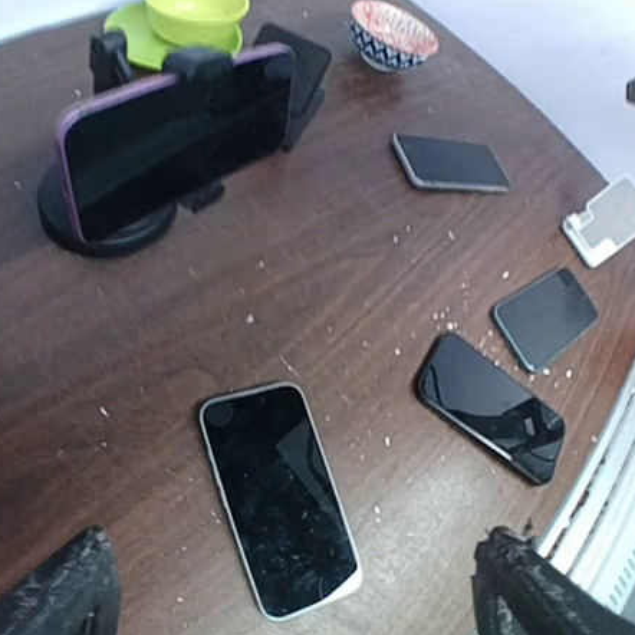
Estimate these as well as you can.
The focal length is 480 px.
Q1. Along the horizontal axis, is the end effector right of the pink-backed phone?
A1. Yes

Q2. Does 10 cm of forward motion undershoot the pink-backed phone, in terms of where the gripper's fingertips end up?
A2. Yes

